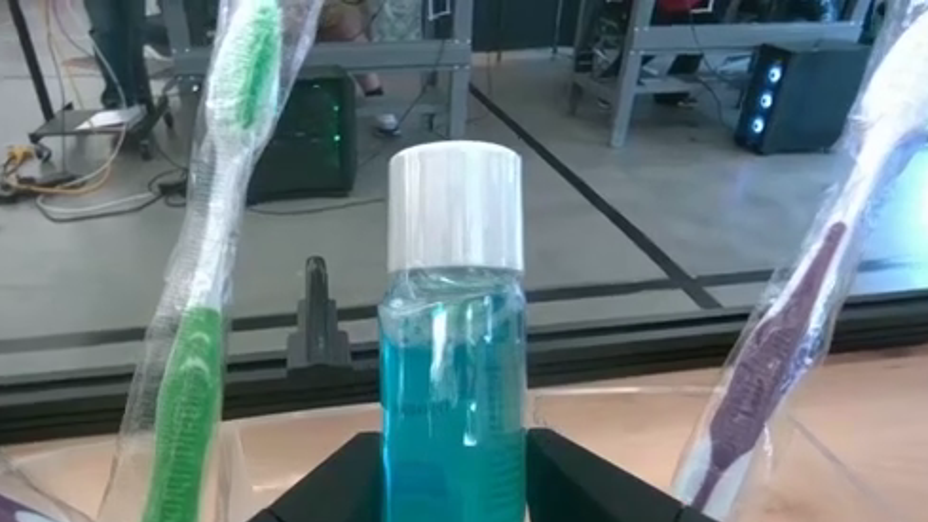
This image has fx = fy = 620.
The white cap at <456, 179> — how wide is it in reality?
=> 2.1 centimeters
Depth reading at the green toothbrush at <243, 76>?
=> 12.2 centimeters
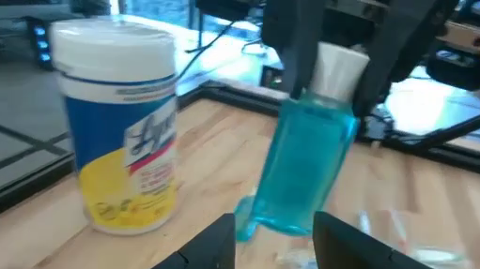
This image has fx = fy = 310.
Depth reading at the white cap at <343, 62>?
=> 11.9 centimeters
